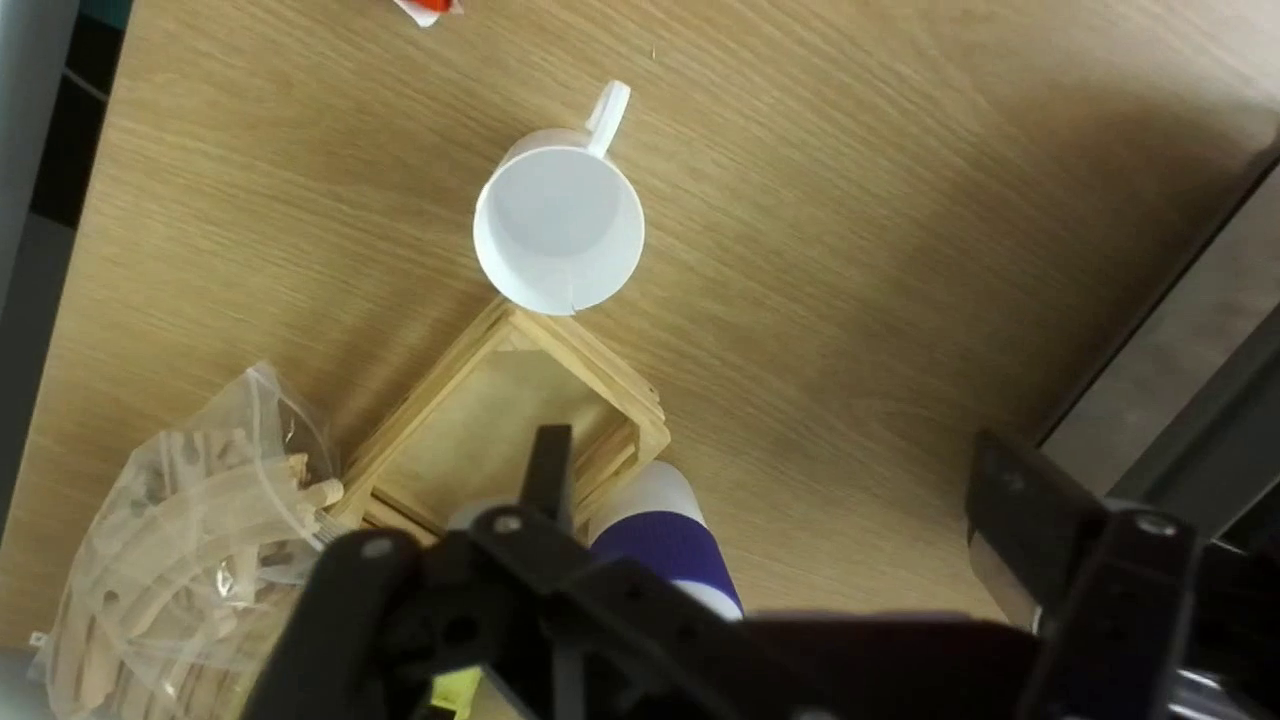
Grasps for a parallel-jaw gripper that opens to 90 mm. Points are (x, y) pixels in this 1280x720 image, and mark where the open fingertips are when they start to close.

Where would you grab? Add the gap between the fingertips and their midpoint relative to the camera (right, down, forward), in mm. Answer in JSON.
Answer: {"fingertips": [[457, 204], [656, 185]], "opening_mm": 90, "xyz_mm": [-37, -76, 332]}

